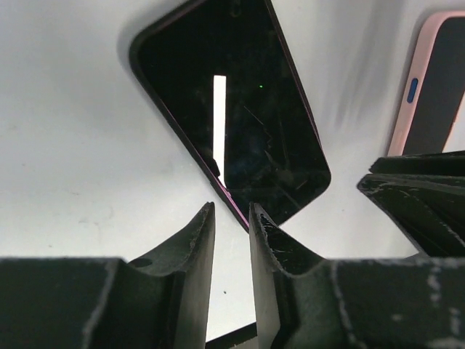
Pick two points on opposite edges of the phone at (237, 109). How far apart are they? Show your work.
Real size ≈ 7.9 cm
Endpoints: (185, 145), (296, 71)
Size in the image = sqrt((296 - 185)^2 + (145 - 71)^2) = 133 px
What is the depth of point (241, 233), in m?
0.216
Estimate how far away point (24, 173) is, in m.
0.132
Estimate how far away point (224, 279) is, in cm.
23.0
